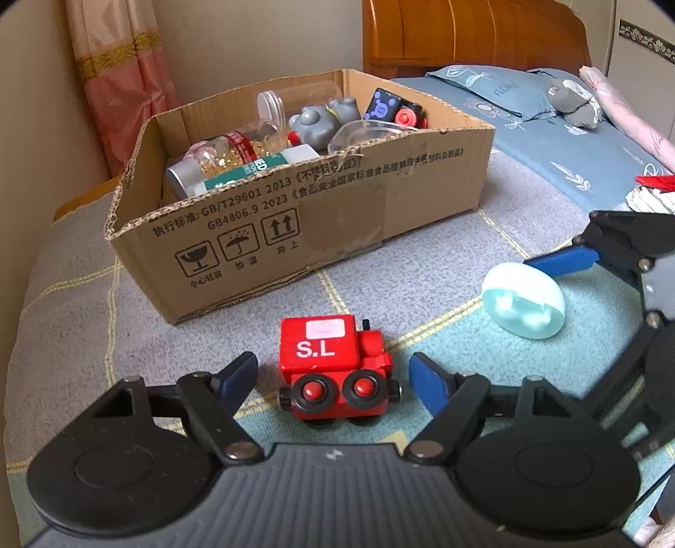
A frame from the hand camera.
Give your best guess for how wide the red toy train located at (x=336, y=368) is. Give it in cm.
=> approximately 5.0 centimetres
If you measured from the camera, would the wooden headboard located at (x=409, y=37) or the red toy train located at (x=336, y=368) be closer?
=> the red toy train
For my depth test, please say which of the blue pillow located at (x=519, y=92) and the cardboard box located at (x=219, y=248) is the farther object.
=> the blue pillow
